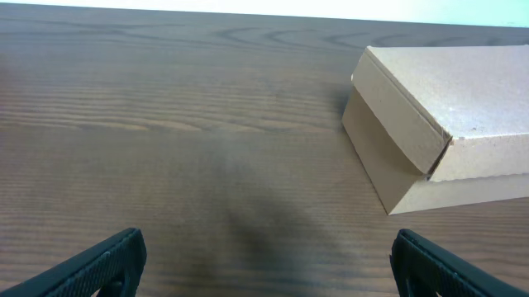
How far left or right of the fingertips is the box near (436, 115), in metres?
Right 0.124 metres.

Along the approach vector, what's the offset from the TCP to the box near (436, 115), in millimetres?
114 millimetres.

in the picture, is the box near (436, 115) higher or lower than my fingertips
Higher.

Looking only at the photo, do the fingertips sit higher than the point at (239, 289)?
Yes.

